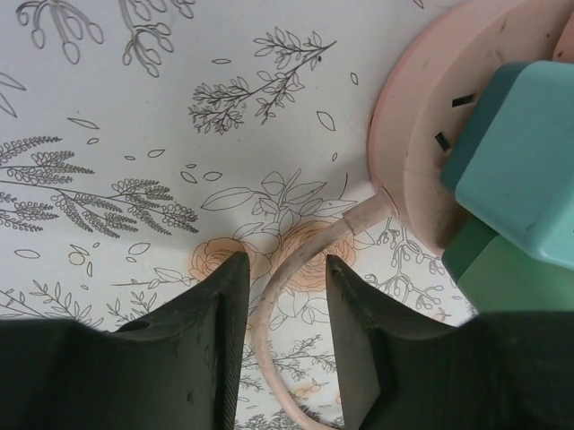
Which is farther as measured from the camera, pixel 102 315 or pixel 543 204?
pixel 102 315

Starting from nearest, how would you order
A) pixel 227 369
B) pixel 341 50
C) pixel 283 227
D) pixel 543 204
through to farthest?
pixel 543 204, pixel 227 369, pixel 341 50, pixel 283 227

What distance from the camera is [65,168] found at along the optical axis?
0.121 metres

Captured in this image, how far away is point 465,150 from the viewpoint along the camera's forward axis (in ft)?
0.348

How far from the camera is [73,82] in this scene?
4.32 inches

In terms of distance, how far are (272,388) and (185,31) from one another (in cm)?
17.5

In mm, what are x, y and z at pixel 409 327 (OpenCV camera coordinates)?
(25, 22, 70)

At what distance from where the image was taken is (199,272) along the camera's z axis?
0.151 meters

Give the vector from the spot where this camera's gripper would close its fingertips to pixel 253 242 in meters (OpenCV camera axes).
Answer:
(-0.014, -0.007, 0.000)

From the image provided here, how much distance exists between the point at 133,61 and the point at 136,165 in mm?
35

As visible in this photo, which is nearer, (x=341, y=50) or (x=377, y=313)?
(x=377, y=313)

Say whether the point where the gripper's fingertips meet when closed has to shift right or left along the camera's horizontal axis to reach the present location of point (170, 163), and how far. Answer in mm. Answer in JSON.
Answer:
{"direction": "left", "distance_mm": 42}

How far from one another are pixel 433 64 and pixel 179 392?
111mm

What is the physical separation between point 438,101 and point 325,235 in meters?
0.067

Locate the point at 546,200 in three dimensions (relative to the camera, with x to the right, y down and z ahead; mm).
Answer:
(57, -3, 75)

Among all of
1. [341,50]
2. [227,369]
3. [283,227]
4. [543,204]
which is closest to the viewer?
[543,204]

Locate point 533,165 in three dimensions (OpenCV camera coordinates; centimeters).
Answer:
(5.7, -1.2, 8.0)

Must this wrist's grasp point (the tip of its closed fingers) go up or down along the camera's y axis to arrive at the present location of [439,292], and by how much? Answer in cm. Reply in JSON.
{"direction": "down", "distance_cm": 2.2}

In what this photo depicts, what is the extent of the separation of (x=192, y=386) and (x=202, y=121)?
8.8 cm

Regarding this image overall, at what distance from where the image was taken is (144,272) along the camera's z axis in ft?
0.477

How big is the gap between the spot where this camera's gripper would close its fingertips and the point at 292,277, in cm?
1.6

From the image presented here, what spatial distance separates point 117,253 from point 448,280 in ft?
0.529

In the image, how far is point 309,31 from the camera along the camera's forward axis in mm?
117

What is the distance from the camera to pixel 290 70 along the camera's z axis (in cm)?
12.1

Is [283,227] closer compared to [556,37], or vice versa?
[556,37]

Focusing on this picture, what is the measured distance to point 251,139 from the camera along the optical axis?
0.425ft

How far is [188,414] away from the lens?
69 mm
